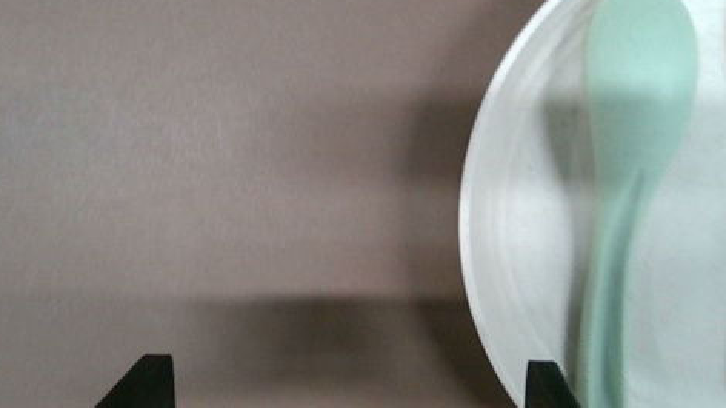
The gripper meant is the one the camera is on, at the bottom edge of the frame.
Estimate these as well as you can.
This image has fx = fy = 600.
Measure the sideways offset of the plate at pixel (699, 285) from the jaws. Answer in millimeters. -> 122 to the right
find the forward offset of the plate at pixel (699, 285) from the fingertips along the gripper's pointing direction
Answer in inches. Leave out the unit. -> 2.0
